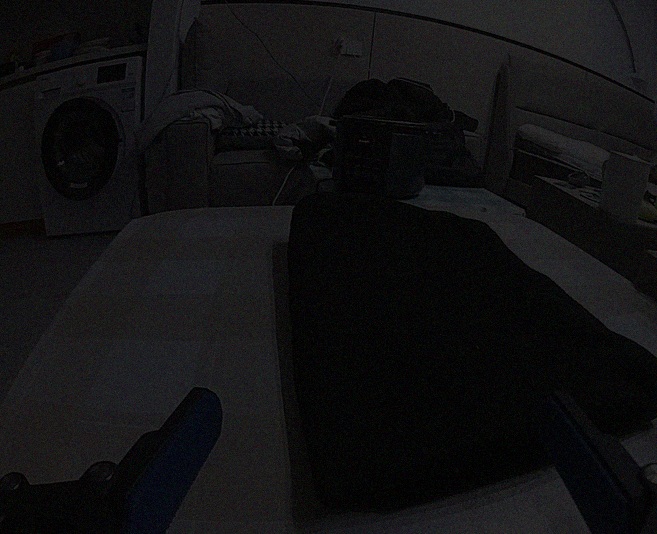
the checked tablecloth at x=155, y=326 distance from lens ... 34.4 cm.
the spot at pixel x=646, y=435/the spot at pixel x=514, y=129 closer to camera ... The spot at pixel x=646, y=435.
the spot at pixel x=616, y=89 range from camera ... 253.4 cm.
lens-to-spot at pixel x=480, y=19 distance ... 232.7 cm.
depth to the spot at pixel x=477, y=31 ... 233.9 cm.
